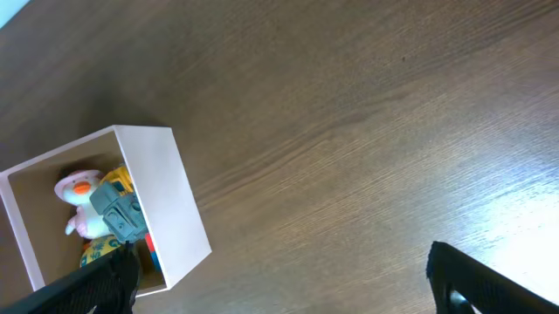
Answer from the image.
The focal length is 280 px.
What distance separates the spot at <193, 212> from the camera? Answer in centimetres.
Approximately 38.5 centimetres.

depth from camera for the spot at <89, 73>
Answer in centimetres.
I'd say 42.4 centimetres.

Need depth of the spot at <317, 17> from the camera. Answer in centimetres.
I'd say 34.8 centimetres.

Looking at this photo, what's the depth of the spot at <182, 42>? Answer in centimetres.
Around 38.8 centimetres.

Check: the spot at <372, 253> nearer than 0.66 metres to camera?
Yes

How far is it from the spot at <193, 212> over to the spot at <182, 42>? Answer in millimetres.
Roughly 234 millimetres in a straight line.

